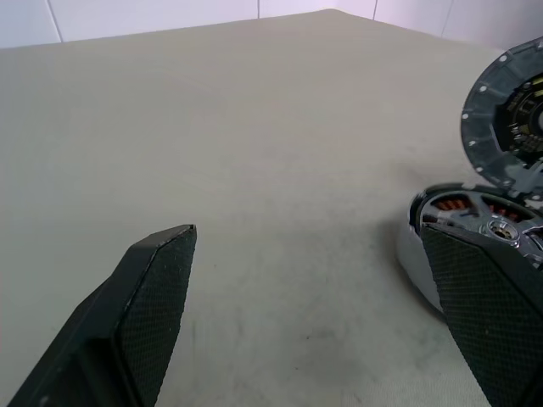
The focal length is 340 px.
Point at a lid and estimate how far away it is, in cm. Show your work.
Pixel: (502, 114)
Opposite edges: (501, 55), (501, 188)
Size in pixels = 188 - 55 = 133 px
True size ≈ 7.1 cm
Depth = focal length * true size / size in pixels = 340 * 7.1 / 133 = 18.2 cm
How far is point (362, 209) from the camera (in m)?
0.224
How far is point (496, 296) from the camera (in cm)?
6.9
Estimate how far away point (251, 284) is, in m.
0.173
